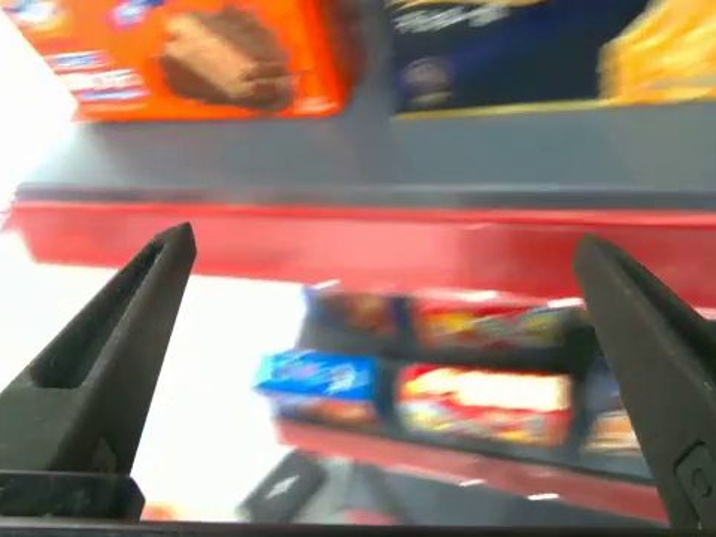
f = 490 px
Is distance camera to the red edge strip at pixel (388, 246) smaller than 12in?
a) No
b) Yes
b
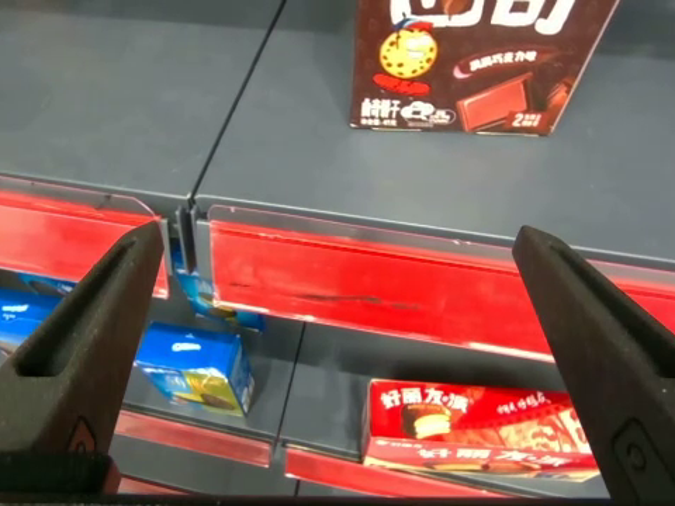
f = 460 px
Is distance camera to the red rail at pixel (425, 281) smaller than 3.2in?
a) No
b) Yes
a
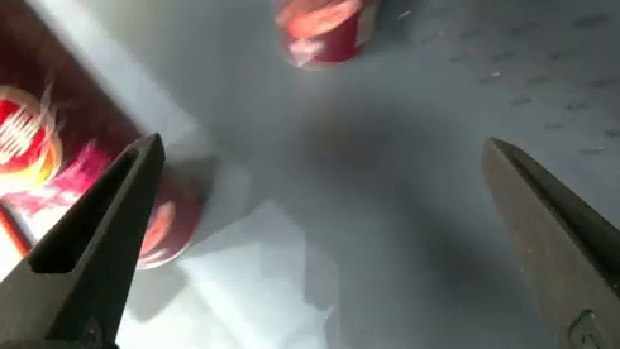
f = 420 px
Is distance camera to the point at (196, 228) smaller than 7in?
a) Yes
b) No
b
